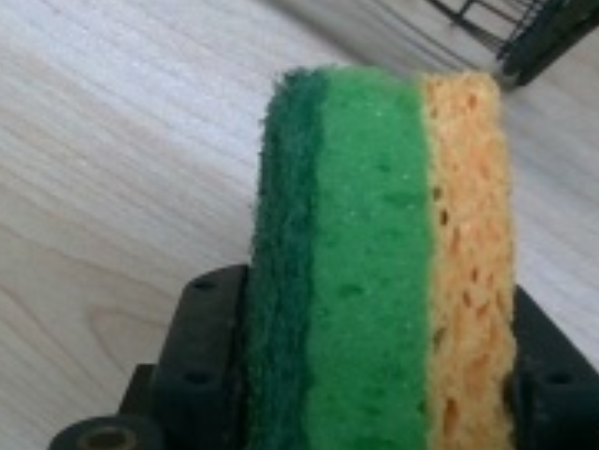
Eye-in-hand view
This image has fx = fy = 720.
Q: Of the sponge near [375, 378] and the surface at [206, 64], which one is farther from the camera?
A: The surface at [206, 64]
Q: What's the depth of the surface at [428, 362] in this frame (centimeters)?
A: 7.0 centimeters
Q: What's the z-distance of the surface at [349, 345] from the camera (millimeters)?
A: 70 millimeters
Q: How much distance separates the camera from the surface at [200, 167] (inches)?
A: 6.9 inches
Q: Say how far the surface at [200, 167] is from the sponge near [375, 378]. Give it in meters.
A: 0.115 meters
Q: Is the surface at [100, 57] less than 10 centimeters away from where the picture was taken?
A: No
